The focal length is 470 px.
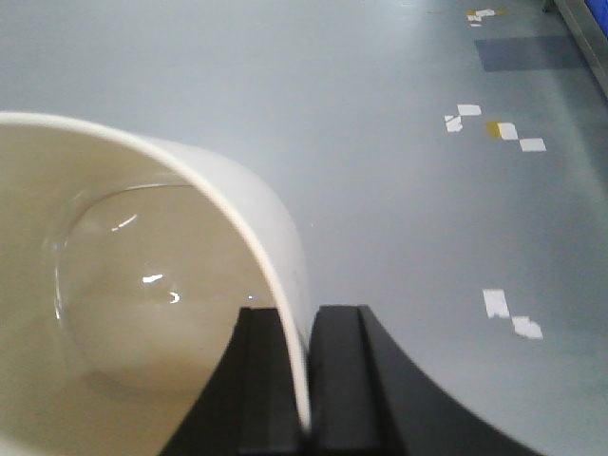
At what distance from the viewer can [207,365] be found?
175mm

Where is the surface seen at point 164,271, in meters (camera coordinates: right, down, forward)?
(-0.054, 0.023, 0.182)

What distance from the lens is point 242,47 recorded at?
1515 millimetres

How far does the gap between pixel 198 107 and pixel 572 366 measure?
112.5 centimetres

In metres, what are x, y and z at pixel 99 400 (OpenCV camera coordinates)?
(-0.072, 0.067, 0.168)

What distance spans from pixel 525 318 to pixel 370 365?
1.128 meters

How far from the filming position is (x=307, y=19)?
158.0 centimetres

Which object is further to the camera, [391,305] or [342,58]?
[342,58]

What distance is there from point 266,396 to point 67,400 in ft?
0.379

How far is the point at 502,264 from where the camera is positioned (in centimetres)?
125.4

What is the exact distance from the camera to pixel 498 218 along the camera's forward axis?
4.808 ft

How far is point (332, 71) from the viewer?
5.176 ft

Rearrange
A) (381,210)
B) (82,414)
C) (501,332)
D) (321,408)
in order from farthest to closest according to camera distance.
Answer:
1. (381,210)
2. (501,332)
3. (82,414)
4. (321,408)

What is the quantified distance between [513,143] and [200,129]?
36.33 inches

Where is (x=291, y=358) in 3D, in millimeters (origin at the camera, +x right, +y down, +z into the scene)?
(-2, 28, 90)

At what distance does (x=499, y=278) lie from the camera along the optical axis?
1206mm

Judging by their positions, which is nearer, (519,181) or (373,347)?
(373,347)

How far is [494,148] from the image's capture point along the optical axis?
144.0 cm

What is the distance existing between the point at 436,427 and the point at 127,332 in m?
0.138

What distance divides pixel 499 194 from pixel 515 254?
13.32 inches

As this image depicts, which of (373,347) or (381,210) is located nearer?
(373,347)

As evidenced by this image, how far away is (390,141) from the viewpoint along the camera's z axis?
1511mm

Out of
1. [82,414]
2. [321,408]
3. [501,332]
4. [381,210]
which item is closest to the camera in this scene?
[321,408]
